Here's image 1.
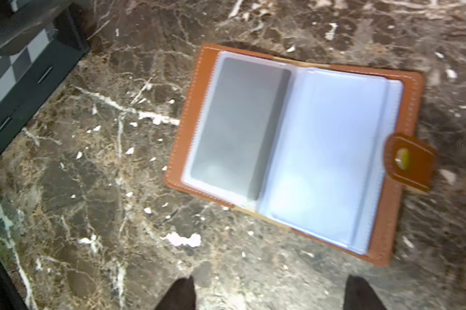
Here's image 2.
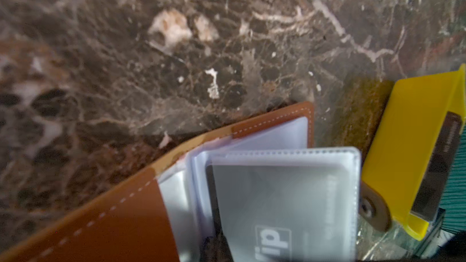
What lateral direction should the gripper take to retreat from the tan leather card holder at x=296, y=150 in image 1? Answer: left
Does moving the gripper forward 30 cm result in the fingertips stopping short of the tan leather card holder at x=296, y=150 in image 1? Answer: No.
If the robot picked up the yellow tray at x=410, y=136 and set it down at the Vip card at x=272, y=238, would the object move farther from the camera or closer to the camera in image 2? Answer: closer
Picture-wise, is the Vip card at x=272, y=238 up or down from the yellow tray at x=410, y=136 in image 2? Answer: down
